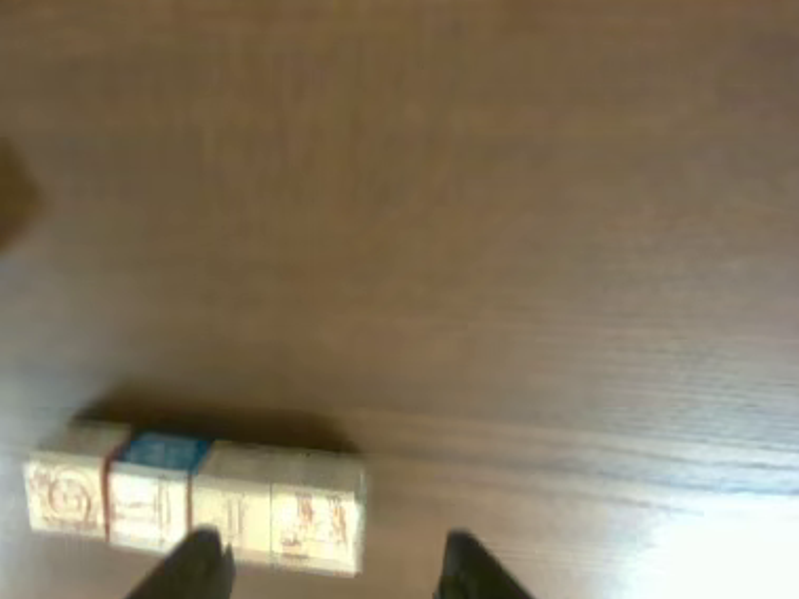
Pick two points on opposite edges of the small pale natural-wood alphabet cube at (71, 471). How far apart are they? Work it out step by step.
True size: about 4.3 cm
Endpoints: (58, 531), (83, 424)
Size in pixels = sqrt((83 - 58)^2 + (531 - 424)^2) = 110 px
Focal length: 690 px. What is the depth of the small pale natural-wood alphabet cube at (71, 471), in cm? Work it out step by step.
Depth = focal length * true size / size in pixels = 690 * 4.3 / 110 = 27.0 cm
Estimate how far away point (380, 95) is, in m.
0.23
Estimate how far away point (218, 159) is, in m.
0.25
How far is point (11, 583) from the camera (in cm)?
31.7
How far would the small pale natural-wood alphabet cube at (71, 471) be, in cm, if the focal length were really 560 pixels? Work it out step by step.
Depth = focal length * true size / size in pixels = 560 * 4.3 / 110 = 21.9 cm
